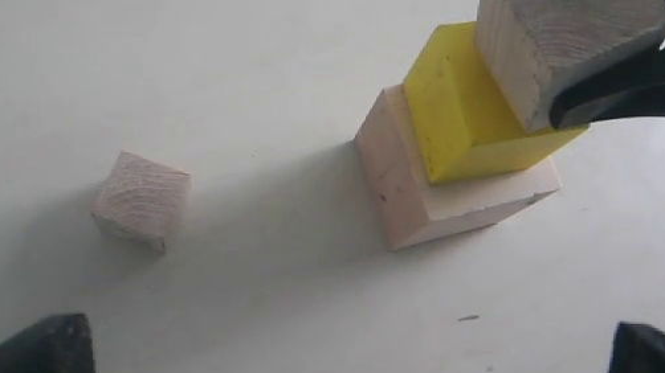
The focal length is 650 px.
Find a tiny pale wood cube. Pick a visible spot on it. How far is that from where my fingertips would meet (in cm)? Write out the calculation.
Where the fingertips would meet: pixel (361, 366), depth ≈ 12.0 cm
Tiny pale wood cube: pixel (138, 205), depth ≈ 34.4 cm
Ahead = object depth - fingertip depth = 34.4 - 12.0 = 22.4 cm
Right of the fingertips ≈ -11.4 cm
Down from the fingertips ≈ -2.5 cm
Total distance = √(ahead² + right² + down²) = √(22.4² + (-11.4)² + (-2.5)²) = 25.3 cm
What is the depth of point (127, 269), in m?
0.371
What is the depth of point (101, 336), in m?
0.358
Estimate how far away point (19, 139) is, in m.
0.379
